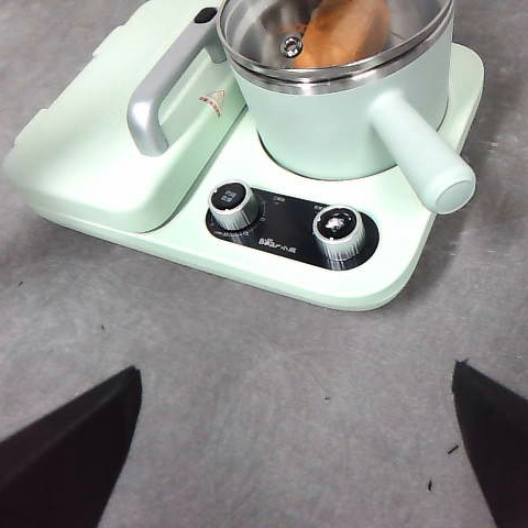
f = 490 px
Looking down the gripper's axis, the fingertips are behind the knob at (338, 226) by two hundred eight millimetres.
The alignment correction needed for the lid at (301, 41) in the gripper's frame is four millimetres right and ninety millimetres up.
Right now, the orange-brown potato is two hundred eighty-two millimetres from the gripper tips.
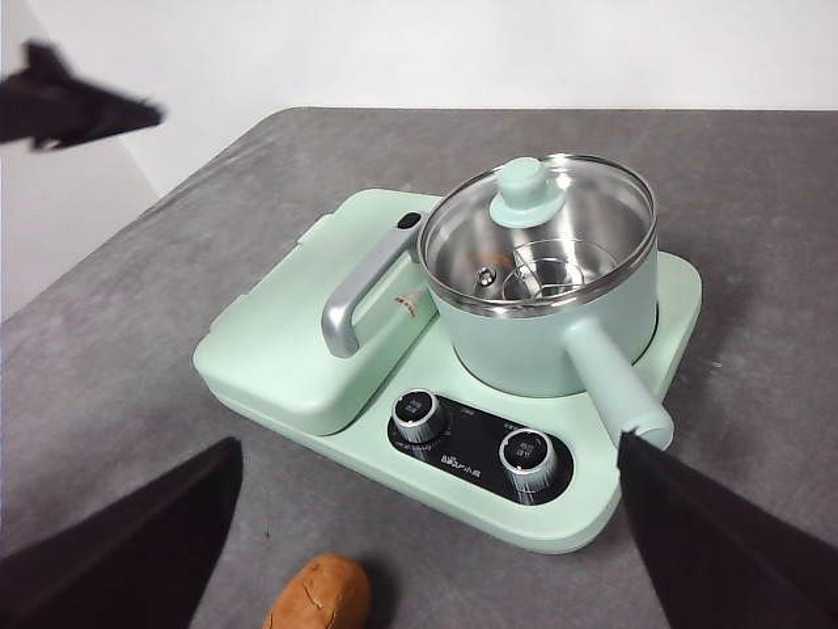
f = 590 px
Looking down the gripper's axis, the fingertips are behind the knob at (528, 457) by one hundred ninety-four millimetres.
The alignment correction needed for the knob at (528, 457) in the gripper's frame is fifty-nine millimetres right and one hundred thirty-seven millimetres down.
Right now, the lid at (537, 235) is two hundred ninety-seven millimetres from the gripper tips.
